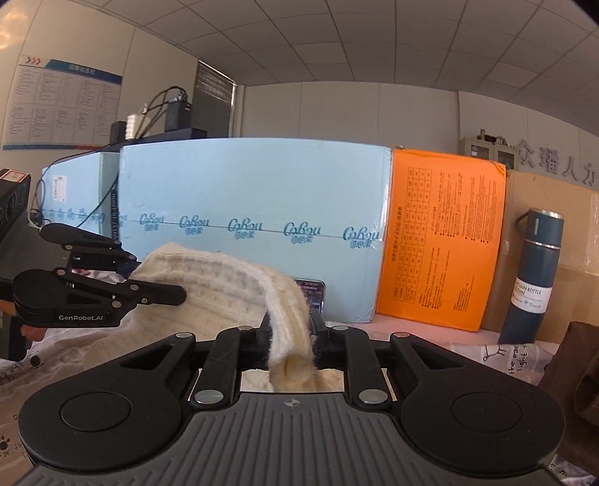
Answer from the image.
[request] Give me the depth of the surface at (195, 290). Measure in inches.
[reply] 7.7
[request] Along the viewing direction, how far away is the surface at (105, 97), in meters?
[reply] 1.899
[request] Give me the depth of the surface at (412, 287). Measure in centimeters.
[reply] 44.1
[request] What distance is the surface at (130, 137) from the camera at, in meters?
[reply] 0.516
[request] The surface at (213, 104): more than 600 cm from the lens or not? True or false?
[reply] False
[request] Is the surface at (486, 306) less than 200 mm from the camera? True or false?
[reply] False
